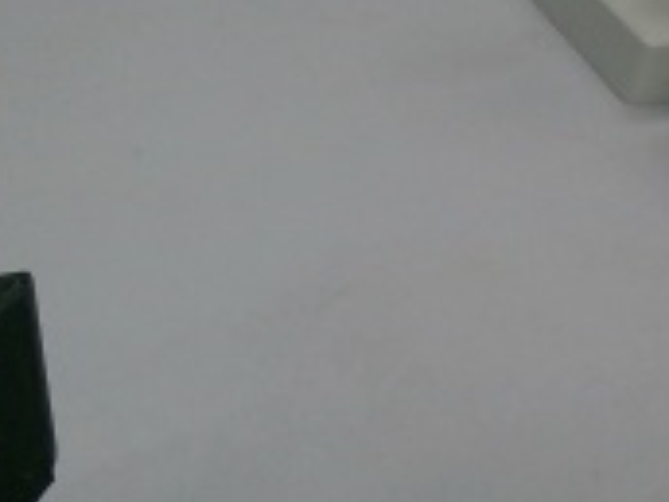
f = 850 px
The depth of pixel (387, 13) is 33.1 cm.
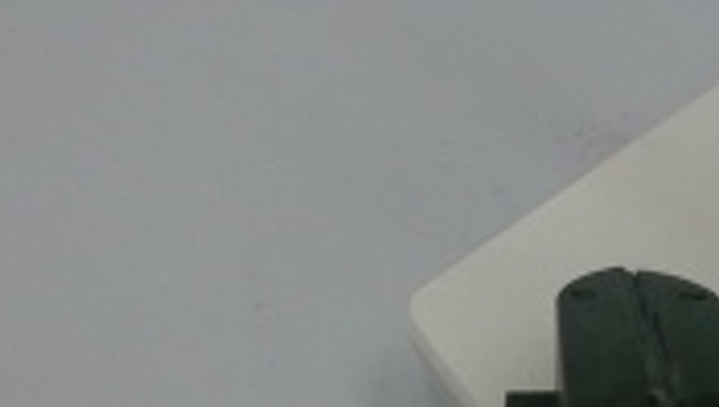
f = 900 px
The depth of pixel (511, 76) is 17.1 cm.
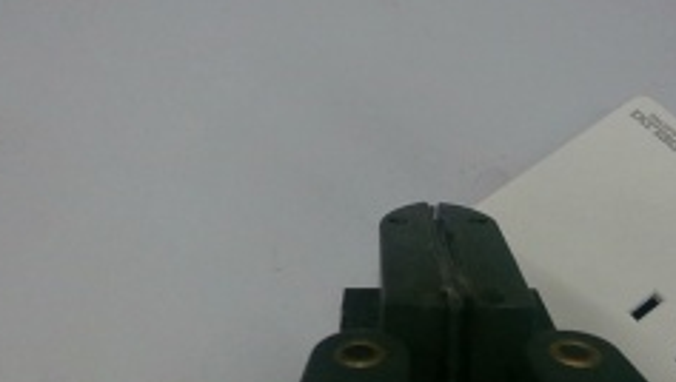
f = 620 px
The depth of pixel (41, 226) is 19.2 cm.
